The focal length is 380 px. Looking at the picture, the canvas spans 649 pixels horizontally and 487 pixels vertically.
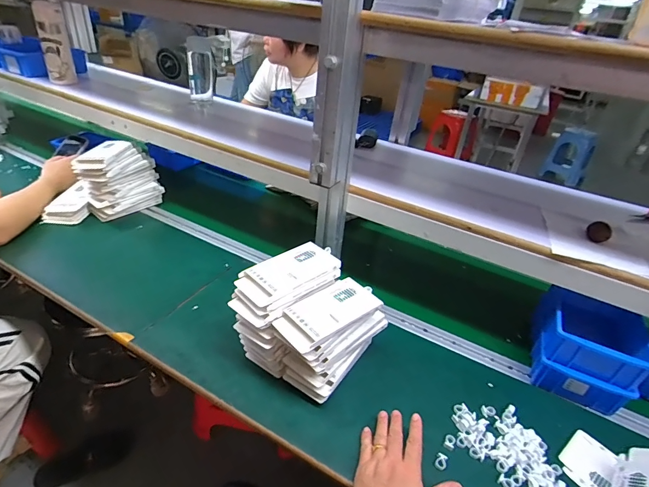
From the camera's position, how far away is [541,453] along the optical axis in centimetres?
51.5

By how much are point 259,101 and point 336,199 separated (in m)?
0.992

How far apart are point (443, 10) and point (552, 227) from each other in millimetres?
372

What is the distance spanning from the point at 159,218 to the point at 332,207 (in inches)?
19.58

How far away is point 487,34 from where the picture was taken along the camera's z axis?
1.489ft

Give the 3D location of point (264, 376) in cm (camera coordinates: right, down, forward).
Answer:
(-9.4, 20.7, 58.4)

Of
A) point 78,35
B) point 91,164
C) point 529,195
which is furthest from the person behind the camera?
point 78,35

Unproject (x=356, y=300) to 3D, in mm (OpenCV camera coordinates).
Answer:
(49, 87, 573)

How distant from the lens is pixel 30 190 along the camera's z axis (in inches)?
33.59

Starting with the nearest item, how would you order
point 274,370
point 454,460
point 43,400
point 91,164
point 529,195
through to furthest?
point 454,460 → point 274,370 → point 529,195 → point 91,164 → point 43,400

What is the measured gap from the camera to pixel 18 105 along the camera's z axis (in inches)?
48.64

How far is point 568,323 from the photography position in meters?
0.645

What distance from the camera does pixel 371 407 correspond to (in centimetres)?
56.3

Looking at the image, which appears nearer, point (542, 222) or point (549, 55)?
point (549, 55)

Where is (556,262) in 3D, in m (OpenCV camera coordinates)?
(0.341, 0.028, 0.557)

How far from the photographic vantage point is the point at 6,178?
1.028 m

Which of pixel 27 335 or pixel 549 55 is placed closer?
pixel 549 55

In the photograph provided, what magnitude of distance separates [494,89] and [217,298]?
7.878 feet

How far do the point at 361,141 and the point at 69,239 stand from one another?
70.1cm

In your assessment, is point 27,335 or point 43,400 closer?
point 27,335

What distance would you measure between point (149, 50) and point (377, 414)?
187.5 cm

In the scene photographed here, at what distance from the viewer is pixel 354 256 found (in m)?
1.004

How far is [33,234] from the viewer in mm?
842
